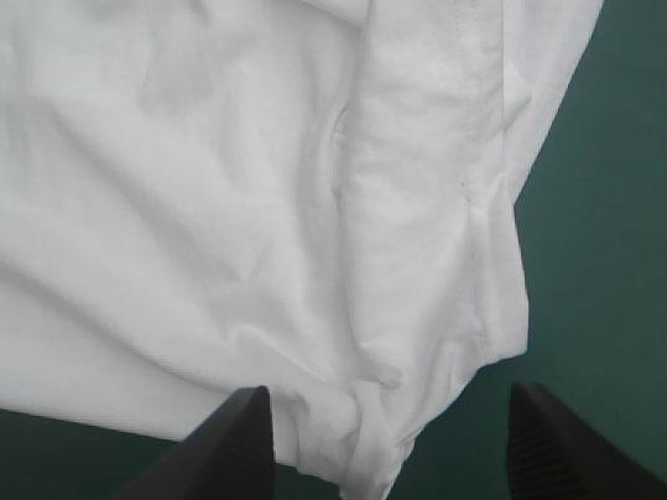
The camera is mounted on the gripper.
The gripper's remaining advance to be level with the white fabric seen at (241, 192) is 170 mm.
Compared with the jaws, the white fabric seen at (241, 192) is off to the left.
